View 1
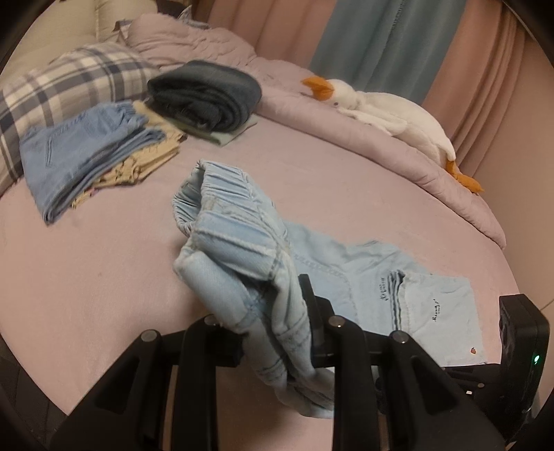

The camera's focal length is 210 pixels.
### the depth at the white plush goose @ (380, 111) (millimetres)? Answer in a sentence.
That's 644 millimetres.

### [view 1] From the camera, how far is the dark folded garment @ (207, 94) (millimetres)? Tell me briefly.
Close to 311 millimetres.

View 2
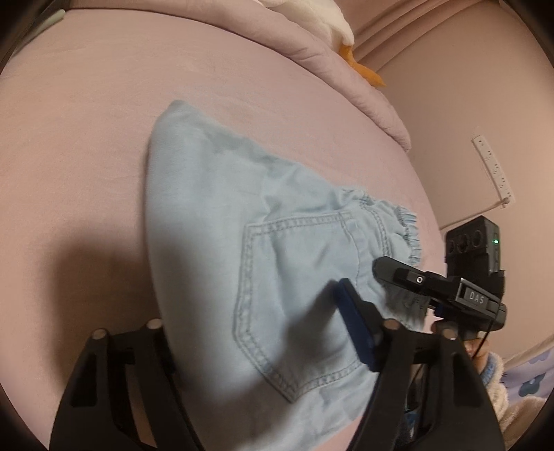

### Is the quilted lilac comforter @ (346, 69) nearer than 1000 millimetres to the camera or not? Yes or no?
yes

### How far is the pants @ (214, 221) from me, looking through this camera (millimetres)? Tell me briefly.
Close to 94 millimetres.

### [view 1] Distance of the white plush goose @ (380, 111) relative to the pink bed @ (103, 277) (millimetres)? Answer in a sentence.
I'd say 876 millimetres.

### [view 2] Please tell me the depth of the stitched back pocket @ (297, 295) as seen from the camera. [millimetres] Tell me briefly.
109 millimetres or so.

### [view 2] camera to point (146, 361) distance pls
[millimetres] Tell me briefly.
About 52 millimetres from the camera.

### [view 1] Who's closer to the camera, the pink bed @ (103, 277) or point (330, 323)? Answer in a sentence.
Point (330, 323) sits closer.

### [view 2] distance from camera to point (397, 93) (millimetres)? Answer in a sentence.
It's about 1041 millimetres away.

